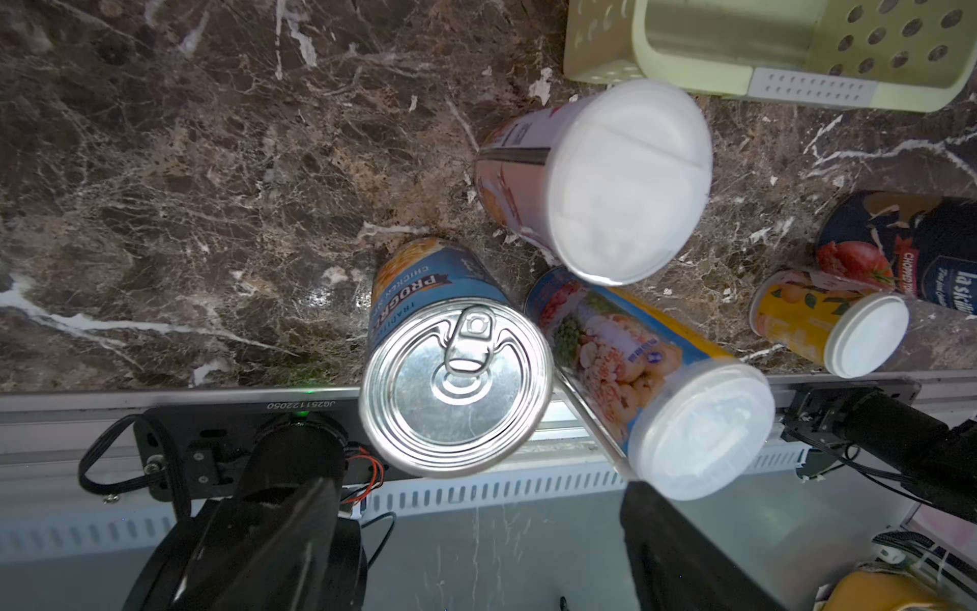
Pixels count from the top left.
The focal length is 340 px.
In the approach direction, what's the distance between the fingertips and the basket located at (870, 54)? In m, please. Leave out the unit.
0.206

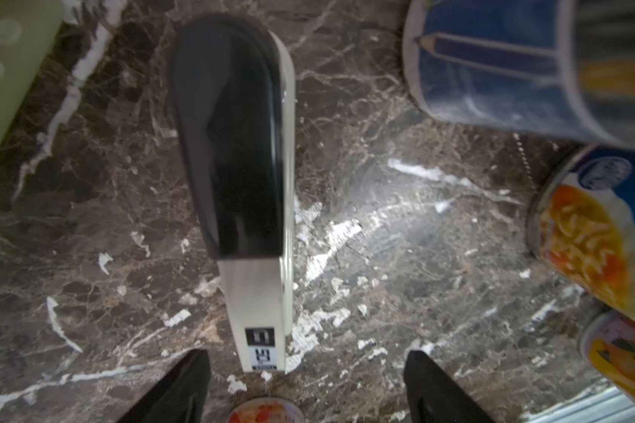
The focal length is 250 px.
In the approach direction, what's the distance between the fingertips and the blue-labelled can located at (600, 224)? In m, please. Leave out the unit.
0.041

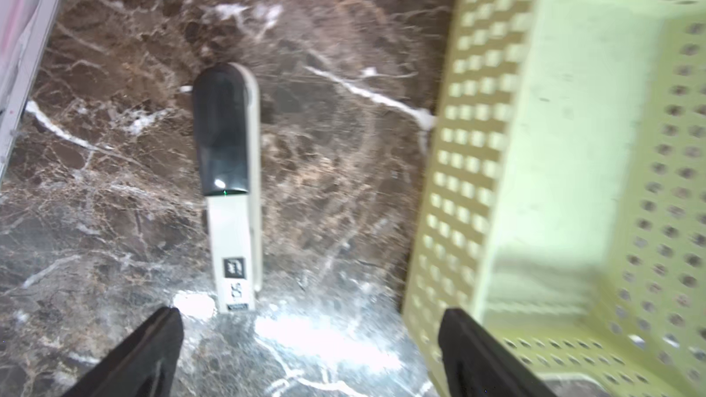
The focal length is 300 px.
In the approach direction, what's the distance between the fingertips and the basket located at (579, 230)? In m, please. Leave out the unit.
0.144

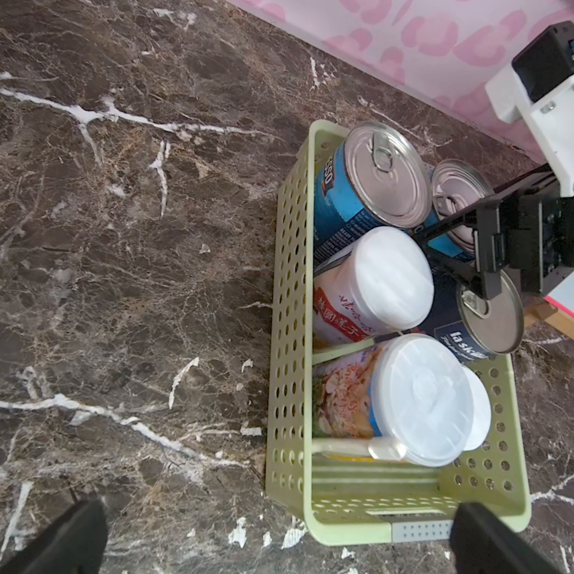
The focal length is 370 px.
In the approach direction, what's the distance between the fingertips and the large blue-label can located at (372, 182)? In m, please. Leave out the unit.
0.217

